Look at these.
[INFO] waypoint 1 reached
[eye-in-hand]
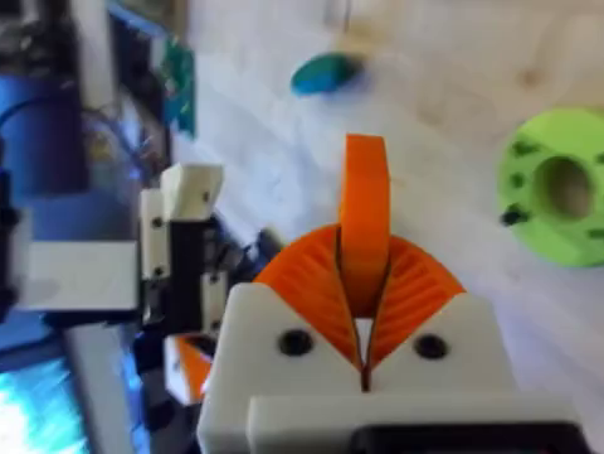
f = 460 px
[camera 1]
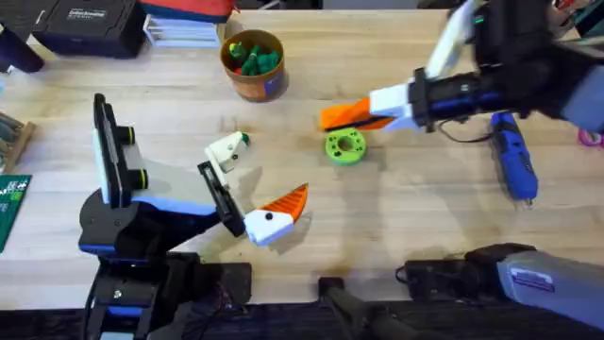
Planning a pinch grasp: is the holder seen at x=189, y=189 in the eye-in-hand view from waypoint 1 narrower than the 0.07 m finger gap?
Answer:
yes
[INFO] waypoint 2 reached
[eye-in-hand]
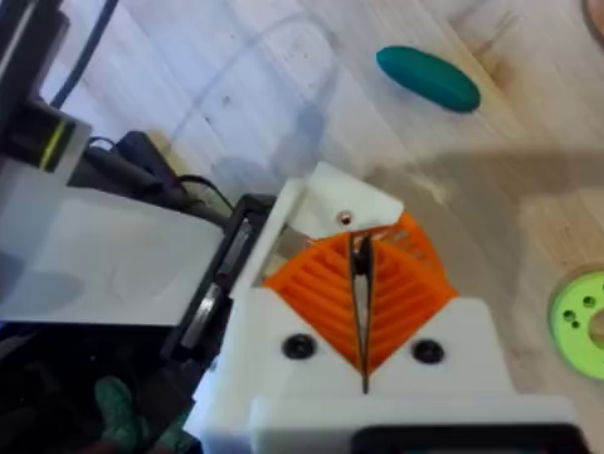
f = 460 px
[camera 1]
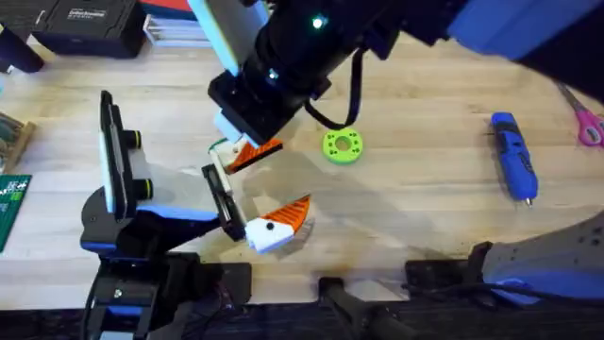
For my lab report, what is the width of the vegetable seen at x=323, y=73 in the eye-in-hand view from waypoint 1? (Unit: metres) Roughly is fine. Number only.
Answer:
0.03
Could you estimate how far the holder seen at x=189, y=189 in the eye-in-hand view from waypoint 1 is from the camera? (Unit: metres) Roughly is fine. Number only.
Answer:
0.35
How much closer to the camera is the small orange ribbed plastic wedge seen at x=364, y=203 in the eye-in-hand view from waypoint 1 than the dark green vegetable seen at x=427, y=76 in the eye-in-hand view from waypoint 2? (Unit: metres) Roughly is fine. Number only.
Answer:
0.21
